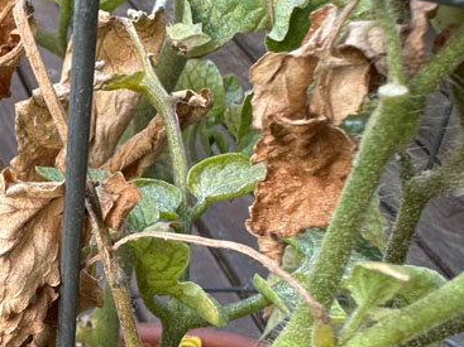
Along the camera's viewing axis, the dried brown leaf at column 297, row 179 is 0.451 meters out.
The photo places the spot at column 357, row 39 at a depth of 0.401 meters.
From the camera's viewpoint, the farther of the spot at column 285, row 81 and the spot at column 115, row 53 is the spot at column 115, row 53.
